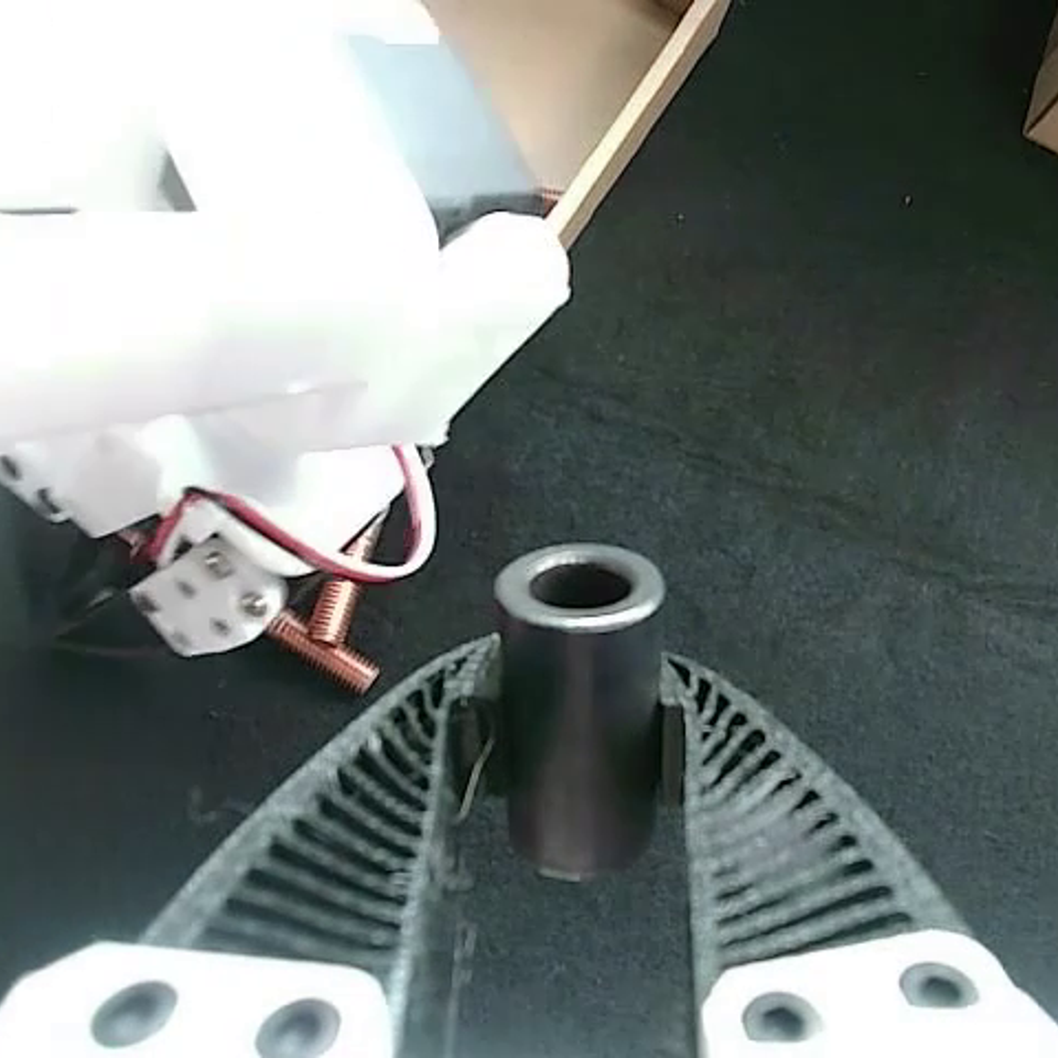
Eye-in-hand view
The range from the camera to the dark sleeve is 4 inches.
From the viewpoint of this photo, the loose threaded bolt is 11 inches away.
